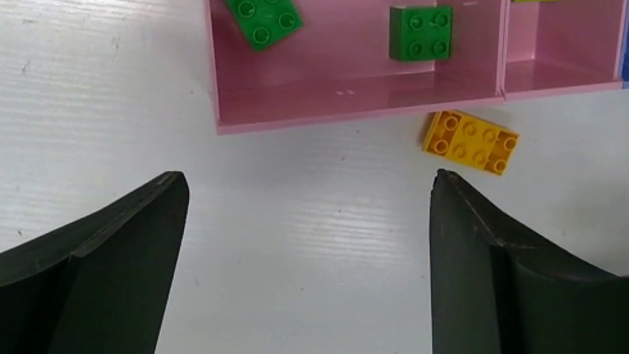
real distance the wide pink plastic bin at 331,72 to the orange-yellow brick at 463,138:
9.8 cm
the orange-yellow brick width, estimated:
3.1 cm
